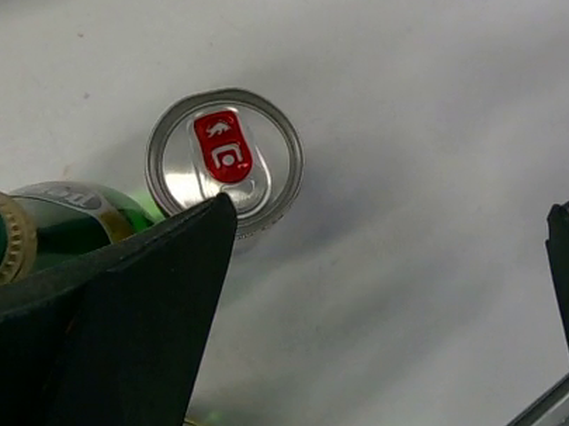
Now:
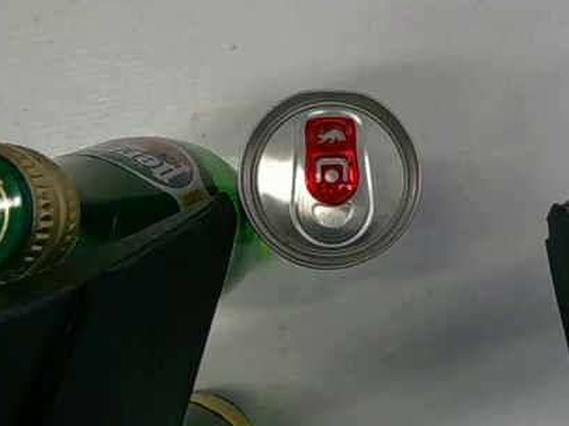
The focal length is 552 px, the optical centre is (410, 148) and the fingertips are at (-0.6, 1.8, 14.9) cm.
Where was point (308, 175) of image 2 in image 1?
[208, 164]
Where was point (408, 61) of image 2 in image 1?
[258, 66]
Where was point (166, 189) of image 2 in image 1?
[85, 211]
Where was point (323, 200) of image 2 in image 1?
[226, 180]
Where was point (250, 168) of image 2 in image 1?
[156, 168]
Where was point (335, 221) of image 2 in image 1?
[241, 195]
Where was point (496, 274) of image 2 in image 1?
[389, 229]
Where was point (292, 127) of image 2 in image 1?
[182, 130]
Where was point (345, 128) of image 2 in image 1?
[228, 119]
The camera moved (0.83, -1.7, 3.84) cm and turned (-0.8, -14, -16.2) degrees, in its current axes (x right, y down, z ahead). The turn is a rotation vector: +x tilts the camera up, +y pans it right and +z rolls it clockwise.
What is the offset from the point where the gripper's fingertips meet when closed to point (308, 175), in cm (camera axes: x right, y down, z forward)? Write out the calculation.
Same point in image 1: (208, 164)
Lens distortion: small
With the camera's turn undone = (208, 164) rotated by (0.8, 14, 16.2) degrees = (354, 120)
Shift in y = 120 - 175 = -55 px
Pixels from centre = 120 - 148 = -28 px
Depth = (focal length × move down - pixels from centre × move ahead) / shift = (552 × (-1.7) - (-28) × 3.84) / (-55) = (-938.4 - (-107.52)) / (-55) = -830.88 / (-55) = 15.1 cm
Right of the camera = (x - centre x) × depth / focal length = (308 - 410) × 15.1 / 552 = -2.8 cm
Down from the camera = (y - centre y) × depth / focal length = (175 - 148) × 15.1 / 552 = 0.7 cm
Offset = (right, down, depth) - fingertips = (-2.8, 0.7, 15.1) - (-0.6, 1.8, 14.9) = (-2.2, -1.1, 0.2) cm
Between the fingers? maybe
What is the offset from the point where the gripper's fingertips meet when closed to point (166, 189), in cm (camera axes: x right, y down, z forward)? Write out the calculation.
Same point in image 1: (85, 211)
Lens distortion: small
With the camera's turn undone = (85, 211) rotated by (0.8, 14, 16.2) degrees = (242, 131)
Shift in x = 242 - 166 = 76 px
Pixels from centre = 242 - 410 = -168 px
Depth = (focal length × move right - pixels from centre × move ahead) / shift = (552 × 0.83 - (-168) × 3.84) / 76 = (458.16 - (-645.12)) / 76 = 1103.28 / 76 = 14.5 cm
Right of the camera = (x - centre x) × depth / focal length = (166 - 410) × 14.5 / 552 = -6.4 cm
Down from the camera = (y - centre y) × depth / focal length = (189 - 148) × 14.5 / 552 = 1.1 cm
Offset = (right, down, depth) - fingertips = (-6.4, 1.1, 14.5) - (-0.6, 1.8, 14.9) = (-5.8, -0.7, -0.4) cm
Between the fingers? no
